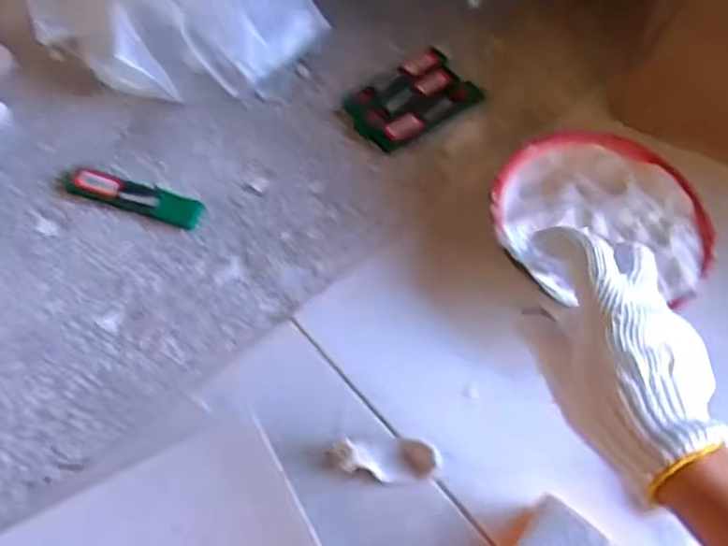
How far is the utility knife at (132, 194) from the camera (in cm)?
58.2
